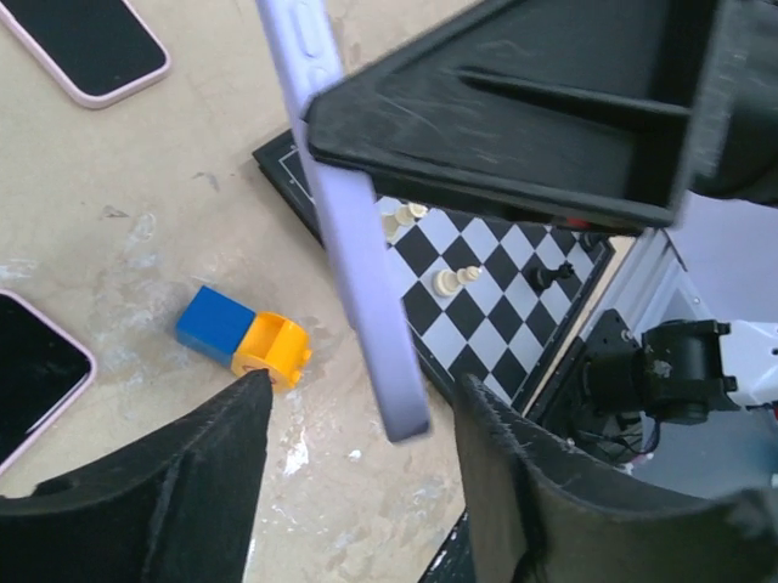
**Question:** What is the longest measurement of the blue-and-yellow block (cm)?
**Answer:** 8.0 centimeters

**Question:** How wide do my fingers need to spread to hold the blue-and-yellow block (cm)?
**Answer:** 4.0 centimeters

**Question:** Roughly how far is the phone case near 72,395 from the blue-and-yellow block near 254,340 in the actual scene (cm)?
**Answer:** 10.4 centimeters

